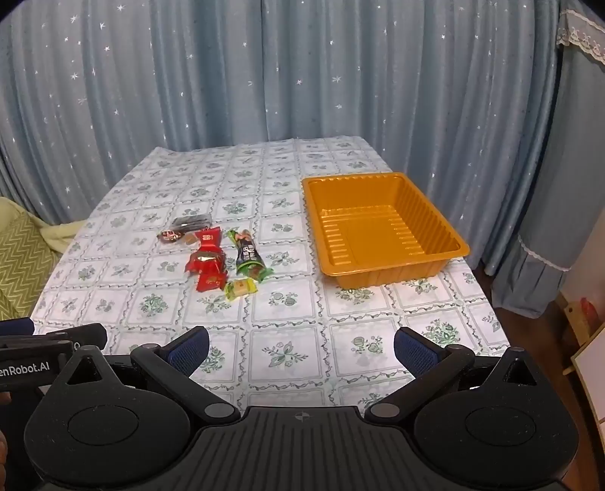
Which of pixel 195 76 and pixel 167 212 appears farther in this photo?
pixel 195 76

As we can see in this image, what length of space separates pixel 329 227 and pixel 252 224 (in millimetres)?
149

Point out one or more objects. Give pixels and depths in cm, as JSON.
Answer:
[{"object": "small yellow candy", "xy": [241, 287], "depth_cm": 40.2}, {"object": "small dark-red candy", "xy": [169, 235], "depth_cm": 50.3}, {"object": "empty orange tray", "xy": [393, 273], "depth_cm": 38.0}, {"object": "table", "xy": [287, 340], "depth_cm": 34.6}, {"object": "green bar", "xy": [248, 256], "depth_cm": 44.9}, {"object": "dark packet", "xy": [190, 222], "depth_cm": 52.3}]

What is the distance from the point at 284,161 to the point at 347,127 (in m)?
0.334

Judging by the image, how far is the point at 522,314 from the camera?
3.867 ft

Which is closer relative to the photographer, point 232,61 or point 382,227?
point 382,227

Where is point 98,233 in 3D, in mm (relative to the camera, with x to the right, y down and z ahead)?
(-485, -67, 555)

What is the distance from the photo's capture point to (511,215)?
1.127 metres

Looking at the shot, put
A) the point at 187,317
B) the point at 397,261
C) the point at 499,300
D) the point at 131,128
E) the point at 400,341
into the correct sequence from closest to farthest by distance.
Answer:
the point at 400,341 → the point at 397,261 → the point at 187,317 → the point at 131,128 → the point at 499,300

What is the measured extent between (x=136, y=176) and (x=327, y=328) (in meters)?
0.793

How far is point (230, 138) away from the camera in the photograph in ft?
3.179

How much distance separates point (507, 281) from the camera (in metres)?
1.186

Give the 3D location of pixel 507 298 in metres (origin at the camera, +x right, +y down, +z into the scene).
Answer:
(1.070, 0.189, 1.180)

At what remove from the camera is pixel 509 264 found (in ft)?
3.850

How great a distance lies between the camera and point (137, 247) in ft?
1.663

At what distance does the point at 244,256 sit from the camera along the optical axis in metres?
0.450

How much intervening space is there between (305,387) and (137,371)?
251 mm

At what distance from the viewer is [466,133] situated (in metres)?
1.005
